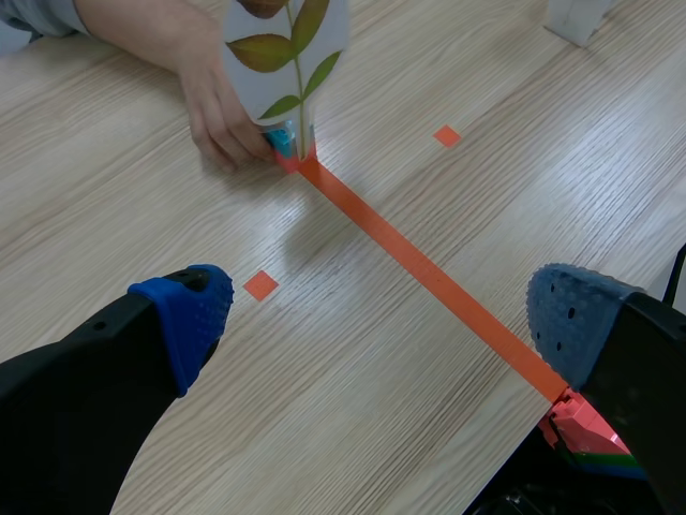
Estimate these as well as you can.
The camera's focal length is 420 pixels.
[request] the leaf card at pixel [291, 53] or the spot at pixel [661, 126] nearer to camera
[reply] The leaf card at pixel [291, 53]
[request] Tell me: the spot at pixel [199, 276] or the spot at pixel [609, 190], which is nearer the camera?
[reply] The spot at pixel [199, 276]
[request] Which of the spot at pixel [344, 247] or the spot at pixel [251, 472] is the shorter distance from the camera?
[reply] The spot at pixel [251, 472]
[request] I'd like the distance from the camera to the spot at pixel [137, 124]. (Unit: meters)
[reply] 0.401 meters
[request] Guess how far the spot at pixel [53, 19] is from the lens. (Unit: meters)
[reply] 0.432 meters
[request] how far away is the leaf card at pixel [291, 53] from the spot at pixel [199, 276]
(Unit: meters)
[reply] 0.191 meters
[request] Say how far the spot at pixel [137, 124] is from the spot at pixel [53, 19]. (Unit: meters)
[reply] 0.161 meters
